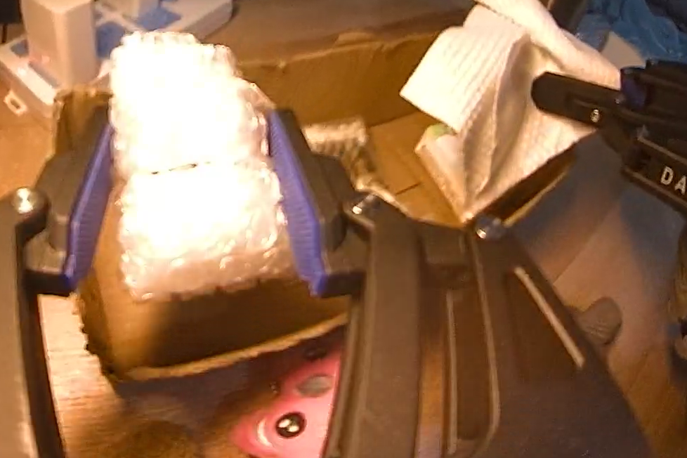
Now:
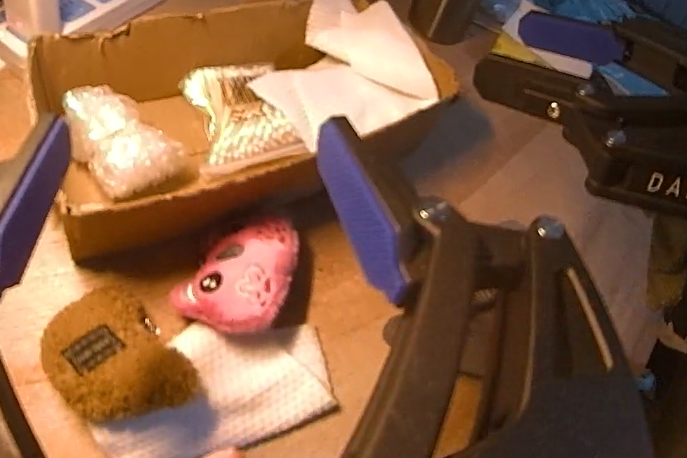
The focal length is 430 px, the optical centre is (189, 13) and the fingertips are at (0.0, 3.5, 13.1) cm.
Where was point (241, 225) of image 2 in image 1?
[328, 352]
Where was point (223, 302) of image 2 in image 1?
[304, 450]
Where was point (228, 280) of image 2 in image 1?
[312, 424]
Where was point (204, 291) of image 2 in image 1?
[280, 434]
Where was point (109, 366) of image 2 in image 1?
out of view
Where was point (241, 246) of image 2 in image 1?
[327, 378]
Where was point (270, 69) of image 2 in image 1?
[360, 128]
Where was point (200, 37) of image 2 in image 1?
[279, 90]
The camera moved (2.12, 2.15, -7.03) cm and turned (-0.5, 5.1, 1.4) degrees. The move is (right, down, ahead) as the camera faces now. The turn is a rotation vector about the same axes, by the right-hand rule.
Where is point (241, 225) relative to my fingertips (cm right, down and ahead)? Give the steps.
In image 1: (328, 352)
Lens distortion: too large to triangulate
Depth by eye ≈ 20.4 cm
Right of the camera ≈ 2.7 cm
Down from the camera ≈ 11.1 cm
From the fingertips = (right, down, depth) - fingertips = (2.7, 11.1, 20.4) - (0.0, 3.5, 13.1) = (2.7, 7.6, 7.3) cm
Is that point where the fingertips would close? no
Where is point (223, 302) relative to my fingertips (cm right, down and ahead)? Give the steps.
In image 1: (304, 450)
Lens distortion: too large to triangulate
Depth by eye ≈ 16.0 cm
Right of the camera ≈ 1.5 cm
Down from the camera ≈ 12.9 cm
From the fingertips = (right, down, depth) - fingertips = (1.5, 12.9, 16.0) - (0.0, 3.5, 13.1) = (1.5, 9.4, 2.9) cm
Is that point where the fingertips would close? no
